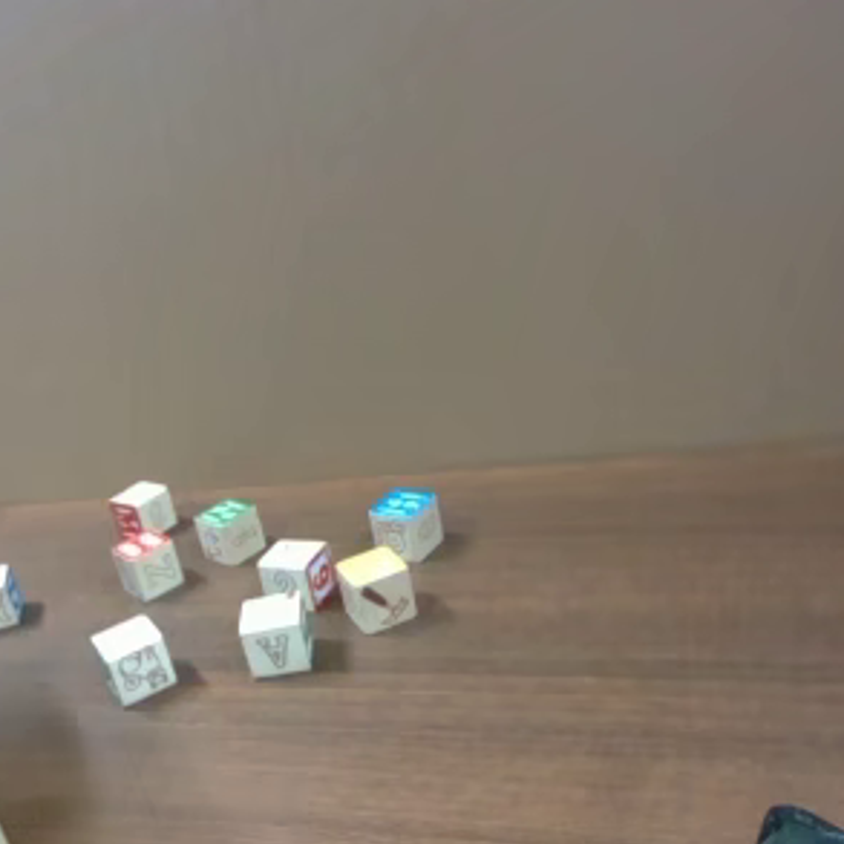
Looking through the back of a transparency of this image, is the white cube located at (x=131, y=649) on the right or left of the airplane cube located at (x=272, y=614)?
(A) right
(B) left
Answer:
(A)
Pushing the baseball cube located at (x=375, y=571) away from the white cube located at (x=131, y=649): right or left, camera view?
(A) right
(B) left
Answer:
(A)
